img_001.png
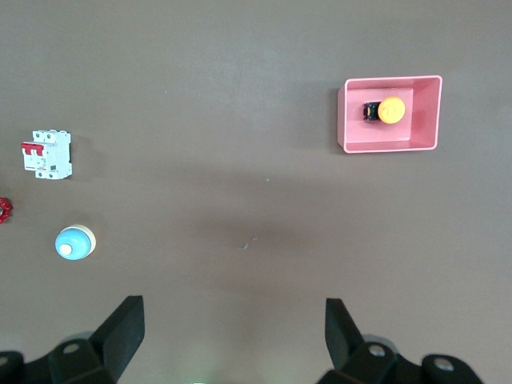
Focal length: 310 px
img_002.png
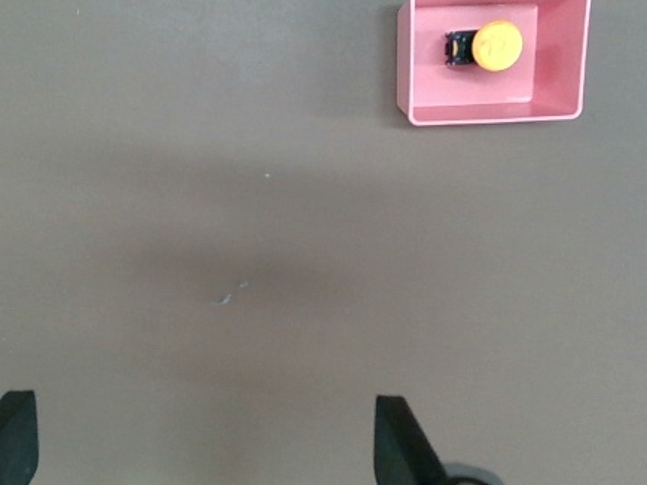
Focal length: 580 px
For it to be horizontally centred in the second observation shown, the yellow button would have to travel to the left.
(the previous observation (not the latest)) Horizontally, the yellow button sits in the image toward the right.
